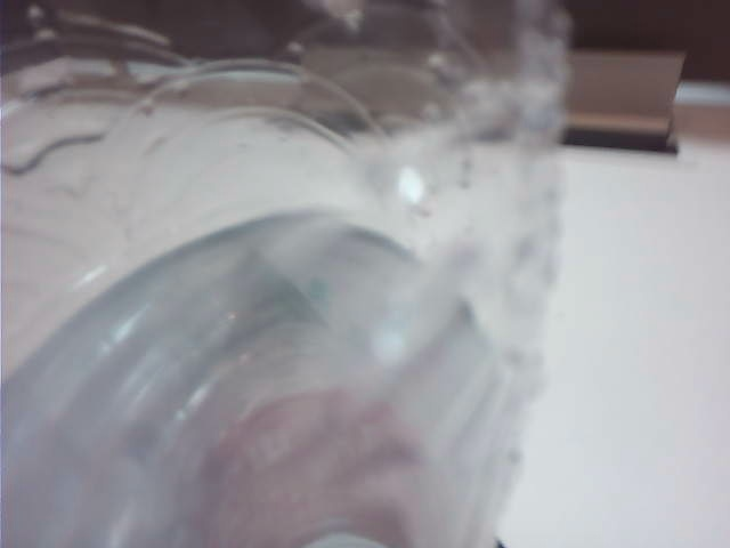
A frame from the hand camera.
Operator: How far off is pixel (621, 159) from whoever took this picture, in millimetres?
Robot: 406 millimetres
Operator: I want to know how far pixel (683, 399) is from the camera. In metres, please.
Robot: 0.209 metres
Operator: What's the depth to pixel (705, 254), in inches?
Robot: 11.5 inches
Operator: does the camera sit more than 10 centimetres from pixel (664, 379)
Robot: Yes
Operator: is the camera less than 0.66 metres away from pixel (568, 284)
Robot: Yes
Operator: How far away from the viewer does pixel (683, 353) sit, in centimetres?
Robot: 23.0 centimetres
